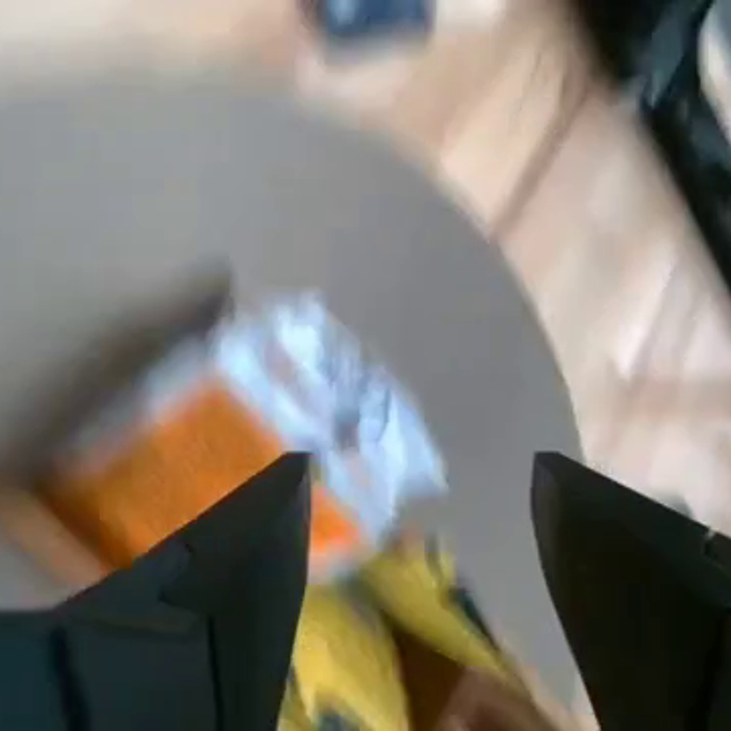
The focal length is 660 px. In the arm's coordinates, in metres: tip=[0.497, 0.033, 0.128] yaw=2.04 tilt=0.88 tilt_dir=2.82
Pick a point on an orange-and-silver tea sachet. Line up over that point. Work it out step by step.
Orange-and-silver tea sachet: at (197, 451)
Where the gripper would land: (136, 501)
Offset right in the image: about -0.011 m, after correcting for the viewing angle (in raw pixels, the point is right of the landing spot)
Offset up in the image: about 0.009 m
Image right, in the arm's axes = (cos(yaw), sin(yaw)) = (cos(2.04), sin(2.04)) = (-0.452, 0.892)
Image up, in the arm's axes = (-sin(yaw), cos(yaw)) = (-0.892, -0.452)
Move = offset right * image right + offset up * image up = -0.011 * (-0.452, 0.892) + 0.009 * (-0.892, -0.452) = (-0.003, -0.014) m
Goal = tip + move = (0.497, 0.033) + (-0.003, -0.014) = (0.494, 0.019) m
Length of the move = sqrt((-0.003)^2 + (-0.014)^2) = 0.014 m
Already lined up (within 0.02 m)? 0.014 < 0.02, so yes
